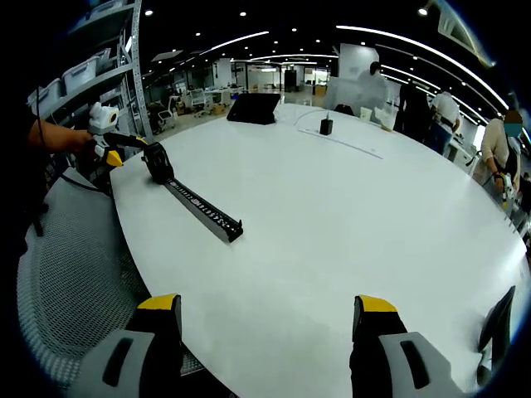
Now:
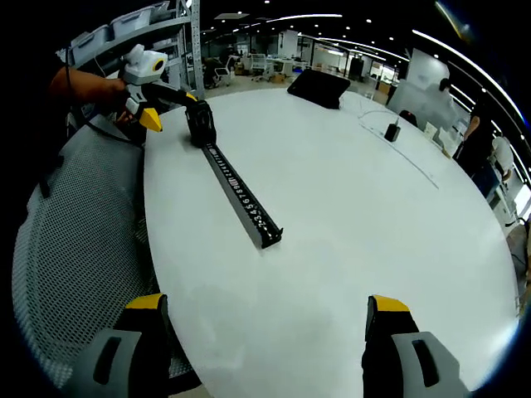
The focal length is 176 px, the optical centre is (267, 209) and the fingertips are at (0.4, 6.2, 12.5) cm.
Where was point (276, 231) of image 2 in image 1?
[237, 224]
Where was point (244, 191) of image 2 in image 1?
[205, 206]
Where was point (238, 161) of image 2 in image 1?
[196, 186]
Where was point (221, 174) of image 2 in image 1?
[184, 199]
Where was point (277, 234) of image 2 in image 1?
[238, 226]
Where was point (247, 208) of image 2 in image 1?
[210, 216]
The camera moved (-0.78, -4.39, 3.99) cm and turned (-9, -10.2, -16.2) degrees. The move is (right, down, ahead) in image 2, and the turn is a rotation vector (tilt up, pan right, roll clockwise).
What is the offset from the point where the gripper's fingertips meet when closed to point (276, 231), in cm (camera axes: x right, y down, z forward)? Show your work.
Same point in image 1: (237, 224)
Lens distortion: small
Without the rotation = (237, 224) rotated by (9, 10.2, 16.2) degrees = (269, 192)
Disparity in y = 192 - 231 = -39 px
Pixels from centre = 192 - 209 = -17 px
Depth = (focal length * move down - pixels from centre * move ahead) / disparity = (176 * (-4.39) - (-17) * 3.99) / (-39) = (-772.64 - (-67.83)) / (-39) = -704.81 / (-39) = 18.1 cm
Right of the camera = (x - centre x) * depth / focal length = (276 - 267) * 18.1 / 176 = 0.9 cm
Down from the camera = (y - centre y) * depth / focal length = (231 - 209) * 18.1 / 176 = 2.3 cm
From the fingertips = (right, down, depth) - fingertips = (0.9, 2.3, 18.1) - (0.4, 6.2, 12.5) = (0.5, -3.9, 5.6) cm
Between the fingers? no
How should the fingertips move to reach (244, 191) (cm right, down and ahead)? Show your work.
Same point in image 1: (205, 206)
Lens distortion: small
Without the rotation = (205, 206) rotated by (9, 10.2, 16.2) degrees = (244, 166)
Disparity in y = 166 - 191 = -25 px
Pixels from centre = 166 - 209 = -43 px
Depth = (focal length * move down - pixels from centre * move ahead) / disparity = (176 * (-4.39) - (-43) * 3.99) / (-25) = (-772.64 - (-171.57)) / (-25) = -601.07 / (-25) = 24.0 cm
Right of the camera = (x - centre x) * depth / focal length = (244 - 267) * 24.0 / 176 = -3.1 cm
Down from the camera = (y - centre y) * depth / focal length = (191 - 209) * 24.0 / 176 = -2.5 cm
From the fingertips = (right, down, depth) - fingertips = (-3.1, -2.5, 24.0) - (0.4, 6.2, 12.5) = (-3.5, -8.7, 11.5) cm
Between the fingers? no
